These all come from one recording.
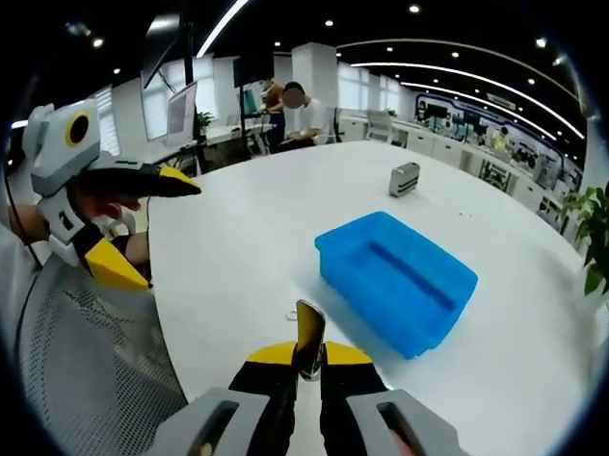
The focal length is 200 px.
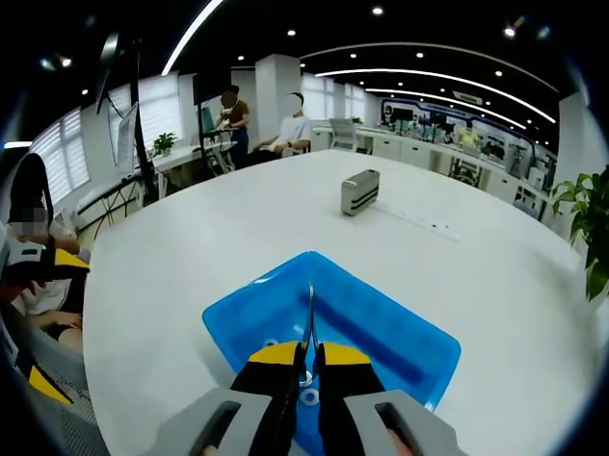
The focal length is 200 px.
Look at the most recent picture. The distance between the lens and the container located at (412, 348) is 0.13 m.
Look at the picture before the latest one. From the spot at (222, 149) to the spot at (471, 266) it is 2.56 m.
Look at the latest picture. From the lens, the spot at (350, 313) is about 0.18 m away.
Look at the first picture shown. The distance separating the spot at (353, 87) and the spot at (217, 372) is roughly 5.99 m.
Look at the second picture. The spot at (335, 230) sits 0.34 m from the camera.
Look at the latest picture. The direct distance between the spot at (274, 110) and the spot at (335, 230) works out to 3.68 m.
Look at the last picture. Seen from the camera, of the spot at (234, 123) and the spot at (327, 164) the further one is the spot at (234, 123).
